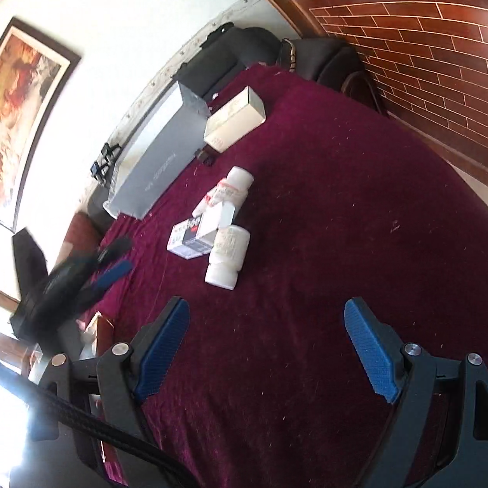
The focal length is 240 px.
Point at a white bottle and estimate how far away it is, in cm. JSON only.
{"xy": [226, 257], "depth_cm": 22.0}
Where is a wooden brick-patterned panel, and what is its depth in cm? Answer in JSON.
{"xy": [433, 68], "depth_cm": 46.8}
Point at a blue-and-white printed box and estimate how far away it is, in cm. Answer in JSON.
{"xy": [189, 236], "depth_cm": 26.5}
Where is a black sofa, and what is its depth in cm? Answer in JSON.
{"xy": [216, 72], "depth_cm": 115.6}
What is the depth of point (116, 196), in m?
0.440
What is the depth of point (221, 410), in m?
0.176
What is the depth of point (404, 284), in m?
0.133
